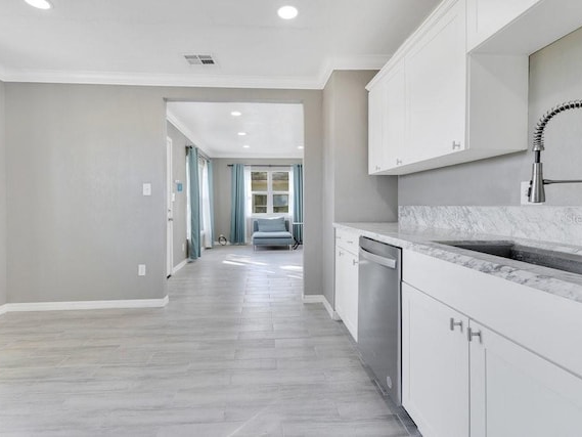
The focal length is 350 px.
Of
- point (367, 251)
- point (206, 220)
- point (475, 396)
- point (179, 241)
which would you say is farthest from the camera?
point (206, 220)

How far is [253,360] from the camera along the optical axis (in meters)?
2.46

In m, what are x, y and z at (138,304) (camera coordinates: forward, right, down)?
(3.80, -1.62, 0.92)

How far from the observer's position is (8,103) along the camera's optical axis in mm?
3652

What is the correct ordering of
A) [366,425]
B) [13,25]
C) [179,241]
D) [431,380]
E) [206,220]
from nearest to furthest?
[431,380]
[366,425]
[13,25]
[179,241]
[206,220]

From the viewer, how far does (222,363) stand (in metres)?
2.43

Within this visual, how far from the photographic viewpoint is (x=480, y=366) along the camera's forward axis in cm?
109

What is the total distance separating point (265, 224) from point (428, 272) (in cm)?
780

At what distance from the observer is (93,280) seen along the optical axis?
377 cm

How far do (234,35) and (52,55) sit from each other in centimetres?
178

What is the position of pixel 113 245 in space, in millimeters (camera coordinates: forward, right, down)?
(3781, -1883, 282)

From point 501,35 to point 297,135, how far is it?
5.76 m

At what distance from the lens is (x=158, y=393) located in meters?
2.06

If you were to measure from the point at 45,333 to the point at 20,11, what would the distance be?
2.50 metres

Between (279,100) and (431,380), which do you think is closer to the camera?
(431,380)

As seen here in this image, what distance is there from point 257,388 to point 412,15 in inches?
108

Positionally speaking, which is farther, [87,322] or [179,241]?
[179,241]

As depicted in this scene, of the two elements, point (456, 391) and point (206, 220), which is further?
point (206, 220)

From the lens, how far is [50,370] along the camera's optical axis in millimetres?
2353

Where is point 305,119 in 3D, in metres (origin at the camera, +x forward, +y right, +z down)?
(3.88, 0.16, -1.09)

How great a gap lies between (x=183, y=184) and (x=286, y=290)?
3325mm

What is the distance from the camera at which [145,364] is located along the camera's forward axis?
243 centimetres

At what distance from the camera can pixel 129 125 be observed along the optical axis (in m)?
3.75
